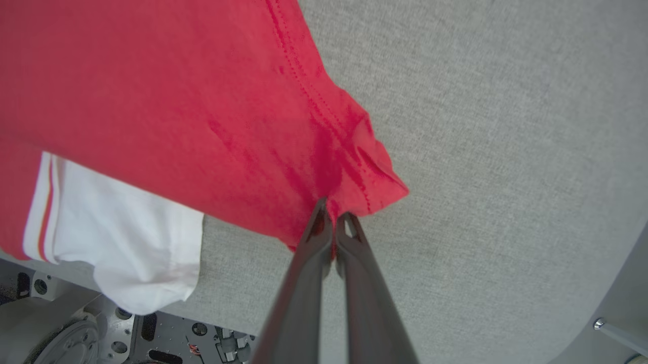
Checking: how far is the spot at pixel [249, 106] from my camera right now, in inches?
5.1 in
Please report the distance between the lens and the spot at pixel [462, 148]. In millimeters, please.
142 mm
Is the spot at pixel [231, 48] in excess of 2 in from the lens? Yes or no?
Yes
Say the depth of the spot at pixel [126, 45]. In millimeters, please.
117 mm
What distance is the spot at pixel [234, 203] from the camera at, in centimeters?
14.3 cm
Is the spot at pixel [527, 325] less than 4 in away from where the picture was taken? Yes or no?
No
